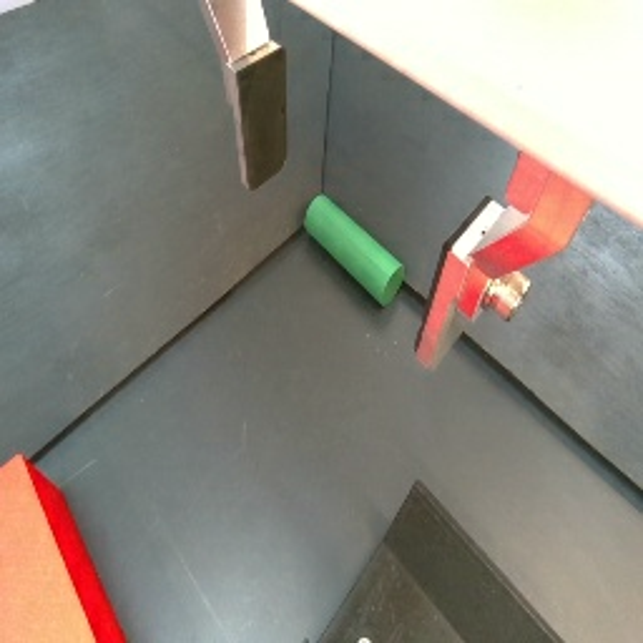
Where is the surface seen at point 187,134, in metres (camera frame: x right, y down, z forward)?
(-0.107, -0.121, 0.332)

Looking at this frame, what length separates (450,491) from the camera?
283mm

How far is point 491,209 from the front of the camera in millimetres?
120

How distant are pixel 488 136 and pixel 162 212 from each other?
10.91 inches

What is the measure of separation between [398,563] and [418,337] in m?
0.161

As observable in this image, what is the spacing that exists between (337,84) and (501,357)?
25.7 cm

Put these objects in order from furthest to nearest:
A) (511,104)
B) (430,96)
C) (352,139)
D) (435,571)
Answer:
(352,139), (430,96), (435,571), (511,104)

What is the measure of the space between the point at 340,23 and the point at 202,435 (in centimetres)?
26.7

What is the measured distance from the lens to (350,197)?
1.288 ft

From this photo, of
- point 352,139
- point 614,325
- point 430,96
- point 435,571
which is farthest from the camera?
point 352,139

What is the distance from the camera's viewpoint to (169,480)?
285mm

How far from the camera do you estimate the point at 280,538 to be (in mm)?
268

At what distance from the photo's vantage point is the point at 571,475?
0.946 ft

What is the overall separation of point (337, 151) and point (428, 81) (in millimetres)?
343

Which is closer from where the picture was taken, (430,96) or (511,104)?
(511,104)

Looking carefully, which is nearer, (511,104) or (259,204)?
(511,104)

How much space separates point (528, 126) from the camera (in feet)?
0.208

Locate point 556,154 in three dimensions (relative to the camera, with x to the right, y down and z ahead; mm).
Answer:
(39, -20, 62)

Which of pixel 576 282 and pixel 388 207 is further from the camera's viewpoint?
pixel 388 207

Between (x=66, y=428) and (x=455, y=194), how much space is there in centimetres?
34.9

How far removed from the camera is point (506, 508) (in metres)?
0.277

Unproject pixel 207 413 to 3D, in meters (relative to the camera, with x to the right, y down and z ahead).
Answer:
(-0.084, 0.053, 0.310)

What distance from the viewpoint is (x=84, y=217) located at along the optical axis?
29.5cm
